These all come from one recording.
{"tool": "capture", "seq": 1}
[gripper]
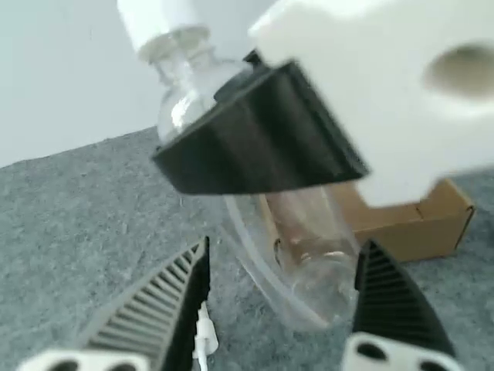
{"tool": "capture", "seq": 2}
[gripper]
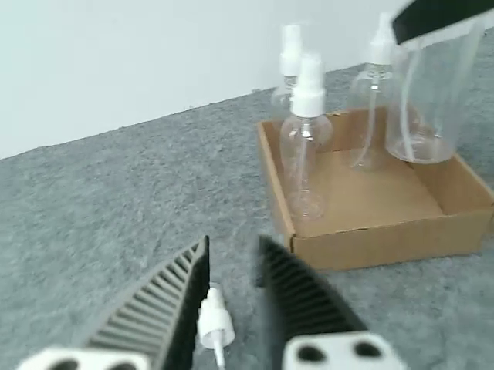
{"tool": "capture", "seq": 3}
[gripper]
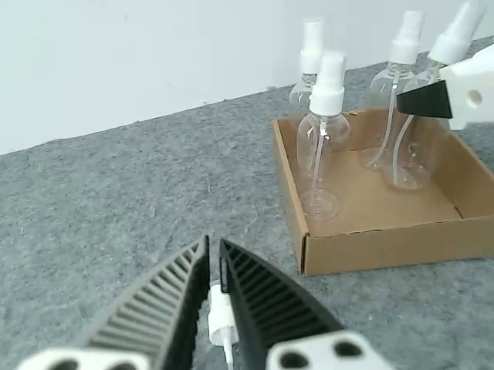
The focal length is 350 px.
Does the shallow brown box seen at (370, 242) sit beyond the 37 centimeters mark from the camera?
No.
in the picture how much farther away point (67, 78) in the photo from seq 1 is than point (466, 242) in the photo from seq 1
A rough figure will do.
17 centimeters.
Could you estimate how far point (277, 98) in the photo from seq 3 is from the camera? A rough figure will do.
46 centimeters.
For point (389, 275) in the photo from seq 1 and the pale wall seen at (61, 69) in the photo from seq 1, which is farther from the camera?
The pale wall seen at (61, 69) in the photo from seq 1.
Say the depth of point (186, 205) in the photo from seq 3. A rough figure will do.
32 centimeters.
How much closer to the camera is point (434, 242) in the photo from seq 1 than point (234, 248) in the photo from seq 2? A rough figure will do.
4 centimeters.
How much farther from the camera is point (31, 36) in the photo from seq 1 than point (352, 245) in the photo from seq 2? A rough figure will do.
14 centimeters.
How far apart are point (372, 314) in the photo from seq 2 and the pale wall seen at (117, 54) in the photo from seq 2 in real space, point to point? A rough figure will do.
39 centimeters.
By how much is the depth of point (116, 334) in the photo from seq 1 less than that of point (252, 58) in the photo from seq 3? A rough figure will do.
39 centimeters.
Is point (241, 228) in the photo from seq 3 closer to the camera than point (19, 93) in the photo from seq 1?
Yes.
